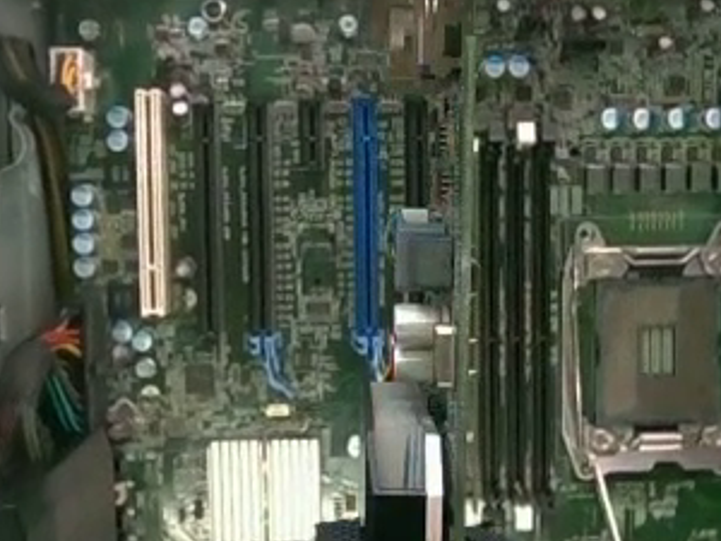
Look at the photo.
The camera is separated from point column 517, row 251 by 372 mm.
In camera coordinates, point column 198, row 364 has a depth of 373 mm.
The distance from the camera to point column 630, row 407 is 378 mm.
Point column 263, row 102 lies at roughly 368 mm from the camera.
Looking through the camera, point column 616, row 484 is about 381 mm away.
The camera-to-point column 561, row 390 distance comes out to 378 mm.
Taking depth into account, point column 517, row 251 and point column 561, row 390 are 59 mm apart.
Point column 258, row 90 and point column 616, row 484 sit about 212 mm from each other.
